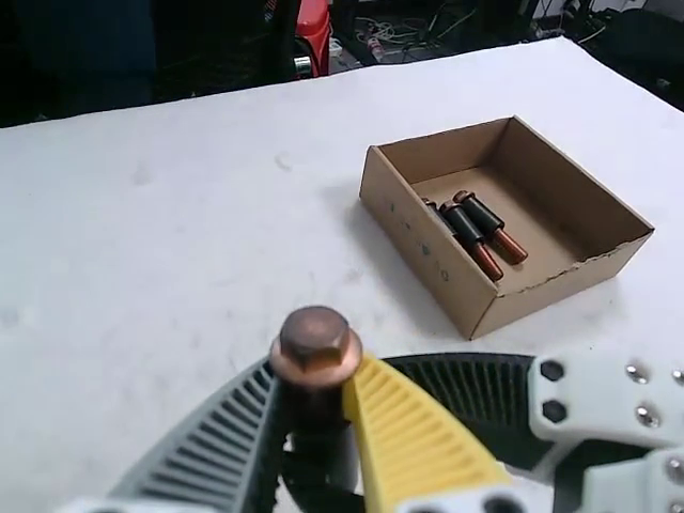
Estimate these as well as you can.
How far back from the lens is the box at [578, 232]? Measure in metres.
0.390 m
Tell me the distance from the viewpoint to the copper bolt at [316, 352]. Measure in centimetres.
10.6 cm
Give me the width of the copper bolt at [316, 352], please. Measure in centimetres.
1.9 cm
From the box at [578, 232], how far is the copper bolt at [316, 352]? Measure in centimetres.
34.8 cm
